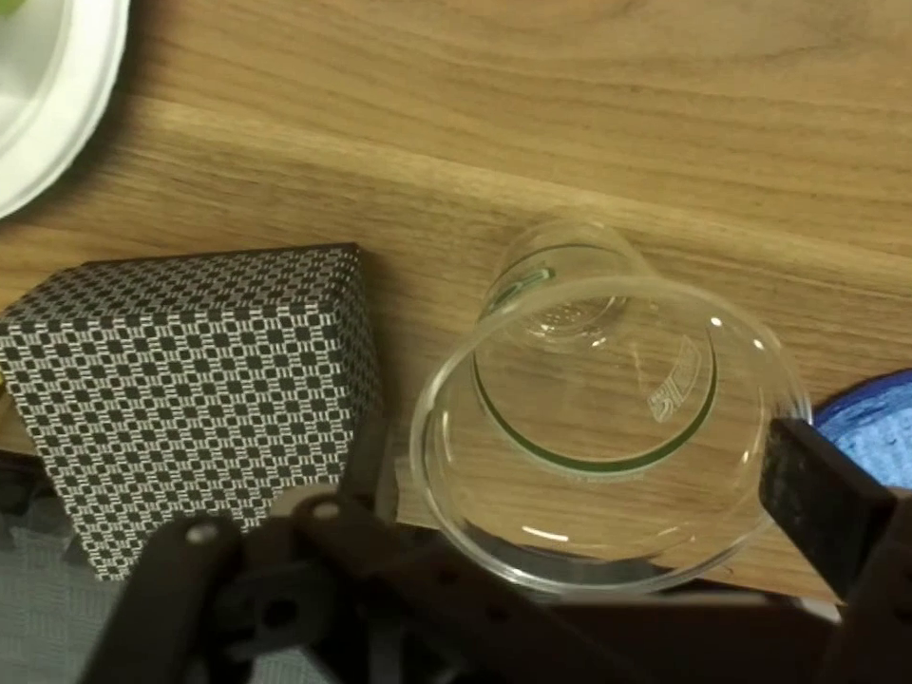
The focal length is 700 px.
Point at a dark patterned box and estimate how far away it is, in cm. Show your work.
Pixel: (190, 400)
Edge pixels: (35, 446), (369, 316)
Size in the image = √((369 − 35)² + (446 − 316)²) = 358 px
Actual size ≈ 12.1 cm
Distance from the camera = focal length × actual size ÷ size in the image = 700 × 12.1 ÷ 358 = 23.7 cm
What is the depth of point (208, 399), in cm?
22.5
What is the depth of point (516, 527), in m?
0.320
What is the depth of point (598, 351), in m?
0.275
